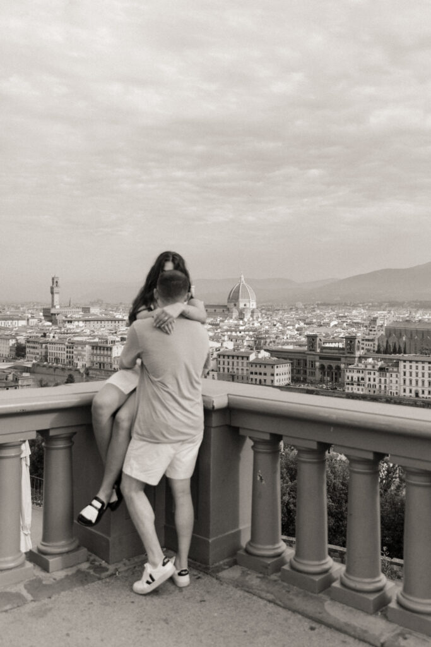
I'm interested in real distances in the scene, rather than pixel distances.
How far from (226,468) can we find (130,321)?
2.11 feet

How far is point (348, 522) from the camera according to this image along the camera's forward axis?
1880 mm

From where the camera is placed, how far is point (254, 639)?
1704mm

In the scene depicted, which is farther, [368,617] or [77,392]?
[77,392]

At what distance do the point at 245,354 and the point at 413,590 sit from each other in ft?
224

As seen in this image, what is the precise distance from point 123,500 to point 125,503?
0.10 meters

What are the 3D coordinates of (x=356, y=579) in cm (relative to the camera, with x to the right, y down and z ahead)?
(44, 79, 186)

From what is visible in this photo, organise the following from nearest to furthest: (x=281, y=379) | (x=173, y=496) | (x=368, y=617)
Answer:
(x=368, y=617), (x=173, y=496), (x=281, y=379)

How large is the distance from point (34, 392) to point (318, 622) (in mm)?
1196

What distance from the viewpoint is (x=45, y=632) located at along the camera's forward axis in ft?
5.64

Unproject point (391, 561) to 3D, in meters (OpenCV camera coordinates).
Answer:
(4.04, 5.45, 13.78)

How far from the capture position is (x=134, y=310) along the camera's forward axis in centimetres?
216

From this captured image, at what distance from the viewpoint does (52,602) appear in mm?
1900

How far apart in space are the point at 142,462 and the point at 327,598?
0.74 meters

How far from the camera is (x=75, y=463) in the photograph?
2.25 meters

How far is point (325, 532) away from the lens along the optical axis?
1.99m

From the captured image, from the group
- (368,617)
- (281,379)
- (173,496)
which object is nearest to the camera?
(368,617)

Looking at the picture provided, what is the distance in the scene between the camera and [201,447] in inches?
86.0

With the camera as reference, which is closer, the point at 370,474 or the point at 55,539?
the point at 370,474

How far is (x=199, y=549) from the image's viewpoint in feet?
7.25

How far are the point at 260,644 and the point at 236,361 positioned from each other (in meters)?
68.2

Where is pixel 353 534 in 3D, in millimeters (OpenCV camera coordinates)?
(430, 655, 1870)

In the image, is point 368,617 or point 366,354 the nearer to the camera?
point 368,617
